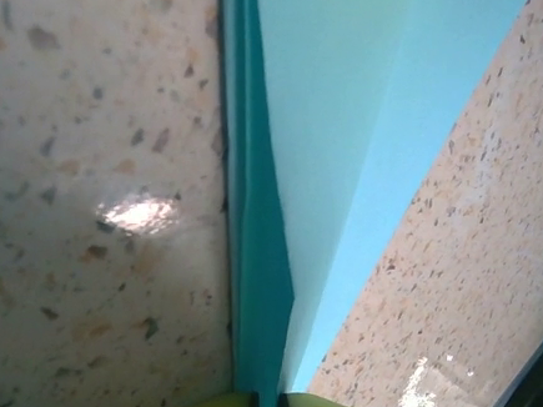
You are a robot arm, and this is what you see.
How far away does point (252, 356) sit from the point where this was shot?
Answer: Somewhere near 8.7 cm.
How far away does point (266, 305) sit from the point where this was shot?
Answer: Somewhere near 8.4 cm.
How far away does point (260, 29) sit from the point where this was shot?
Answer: Somewhere near 6.3 cm.
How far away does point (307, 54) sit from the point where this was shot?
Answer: Somewhere near 7.1 cm.
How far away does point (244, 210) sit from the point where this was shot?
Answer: Somewhere near 7.3 cm.
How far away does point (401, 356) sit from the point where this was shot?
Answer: Somewhere near 14.6 cm.
